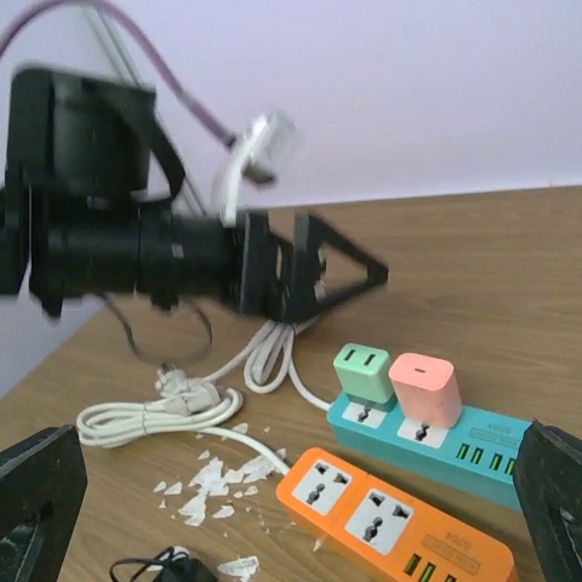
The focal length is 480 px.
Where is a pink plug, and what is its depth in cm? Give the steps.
Location: (422, 378)
Opposite edges: (417, 354), (433, 426)
Size in pixels = sqrt((433 - 417)**2 + (426 - 354)**2) = 74 px
Actual size ~ 5.3 cm
Distance from the camera = focal length * actual size / size in pixels = 480 * 5.3 / 74 = 34.4 cm
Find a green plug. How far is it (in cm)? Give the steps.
Location: (363, 366)
Opposite edges: (359, 345), (366, 404)
Size in pixels = sqrt((366 - 359)**2 + (404 - 345)**2) = 59 px
Actual size ~ 4.7 cm
Distance from the camera = focal length * actual size / size in pixels = 480 * 4.7 / 59 = 38.2 cm
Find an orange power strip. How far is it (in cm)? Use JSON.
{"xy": [392, 534], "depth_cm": 28.8}
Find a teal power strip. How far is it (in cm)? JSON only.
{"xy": [471, 457], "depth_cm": 31.1}
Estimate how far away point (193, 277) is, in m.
0.289
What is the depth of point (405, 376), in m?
0.327
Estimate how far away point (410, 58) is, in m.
0.593
